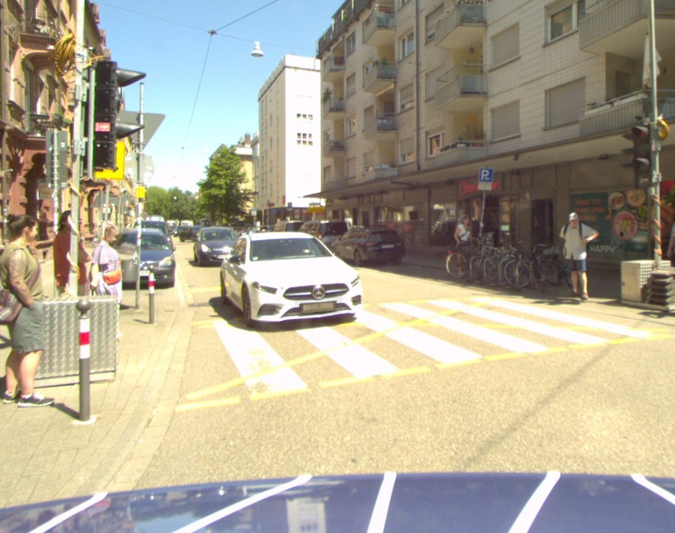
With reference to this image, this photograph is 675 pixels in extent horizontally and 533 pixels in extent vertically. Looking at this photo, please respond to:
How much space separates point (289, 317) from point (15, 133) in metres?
15.1

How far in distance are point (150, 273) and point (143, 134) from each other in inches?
162

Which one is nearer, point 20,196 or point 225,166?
point 20,196

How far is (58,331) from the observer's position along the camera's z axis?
4604 mm

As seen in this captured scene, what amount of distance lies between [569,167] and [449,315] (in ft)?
28.3

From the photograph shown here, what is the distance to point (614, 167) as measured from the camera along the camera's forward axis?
12795 mm

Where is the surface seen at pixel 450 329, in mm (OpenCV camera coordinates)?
(1882, 1005, 7711)

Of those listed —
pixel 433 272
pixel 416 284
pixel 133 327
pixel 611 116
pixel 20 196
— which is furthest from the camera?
pixel 20 196

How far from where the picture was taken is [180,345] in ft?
24.3

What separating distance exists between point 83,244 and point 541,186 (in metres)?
13.9

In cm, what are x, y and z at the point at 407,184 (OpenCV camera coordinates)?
(360, -405, 2332)

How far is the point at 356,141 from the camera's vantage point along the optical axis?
100 feet

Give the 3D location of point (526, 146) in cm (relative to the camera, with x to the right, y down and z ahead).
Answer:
(655, -409, 1562)

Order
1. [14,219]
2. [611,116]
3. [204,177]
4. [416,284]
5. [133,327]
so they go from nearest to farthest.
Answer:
1. [133,327]
2. [611,116]
3. [416,284]
4. [14,219]
5. [204,177]

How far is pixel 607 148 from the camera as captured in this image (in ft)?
37.5

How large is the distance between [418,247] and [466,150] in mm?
7421

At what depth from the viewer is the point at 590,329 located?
7.53 metres

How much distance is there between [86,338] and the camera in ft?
15.3

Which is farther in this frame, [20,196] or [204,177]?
[204,177]

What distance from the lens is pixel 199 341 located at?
7571mm

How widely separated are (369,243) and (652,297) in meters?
10.7

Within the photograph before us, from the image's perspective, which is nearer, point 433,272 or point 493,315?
point 493,315

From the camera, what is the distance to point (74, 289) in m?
6.50
